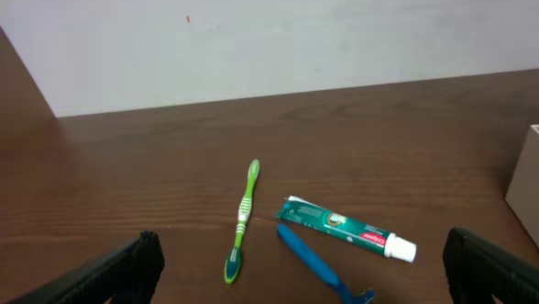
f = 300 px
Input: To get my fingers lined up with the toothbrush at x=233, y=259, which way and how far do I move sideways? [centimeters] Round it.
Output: 6 left
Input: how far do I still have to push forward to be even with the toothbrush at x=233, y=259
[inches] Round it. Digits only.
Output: 5
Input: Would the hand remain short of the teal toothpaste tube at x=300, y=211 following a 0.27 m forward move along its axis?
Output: No.
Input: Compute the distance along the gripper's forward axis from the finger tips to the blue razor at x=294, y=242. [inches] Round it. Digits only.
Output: 5
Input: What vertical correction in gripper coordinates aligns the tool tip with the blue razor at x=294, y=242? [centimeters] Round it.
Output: 14 down
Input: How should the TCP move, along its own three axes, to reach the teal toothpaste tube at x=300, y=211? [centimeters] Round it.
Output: 1 right, 14 down, 18 forward
